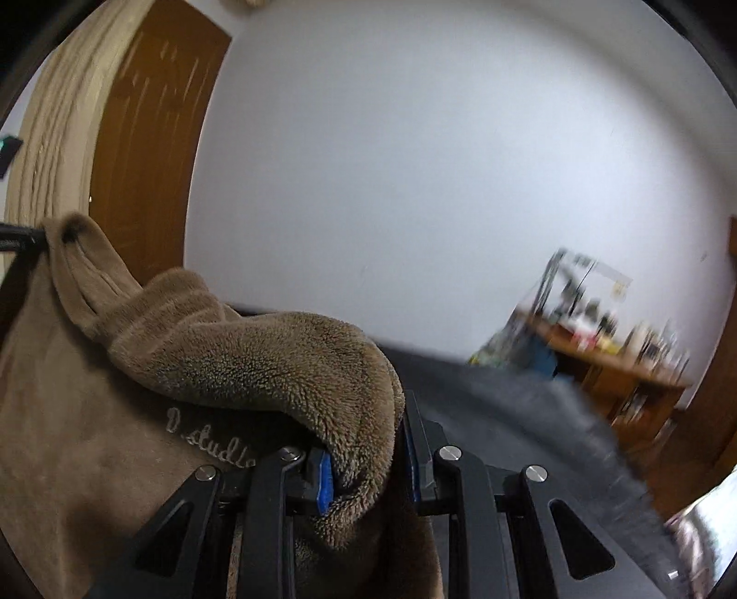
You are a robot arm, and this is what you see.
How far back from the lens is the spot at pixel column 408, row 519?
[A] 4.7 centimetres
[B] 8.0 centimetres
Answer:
B
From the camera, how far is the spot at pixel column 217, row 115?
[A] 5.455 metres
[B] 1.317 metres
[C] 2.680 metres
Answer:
B
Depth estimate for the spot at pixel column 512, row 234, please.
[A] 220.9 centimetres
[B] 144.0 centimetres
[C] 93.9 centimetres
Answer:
B
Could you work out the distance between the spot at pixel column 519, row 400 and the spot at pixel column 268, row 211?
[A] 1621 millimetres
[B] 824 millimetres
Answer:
A
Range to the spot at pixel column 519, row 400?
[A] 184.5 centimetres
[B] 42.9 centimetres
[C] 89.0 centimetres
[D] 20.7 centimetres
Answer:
B
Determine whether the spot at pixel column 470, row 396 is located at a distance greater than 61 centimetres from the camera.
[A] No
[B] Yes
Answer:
A
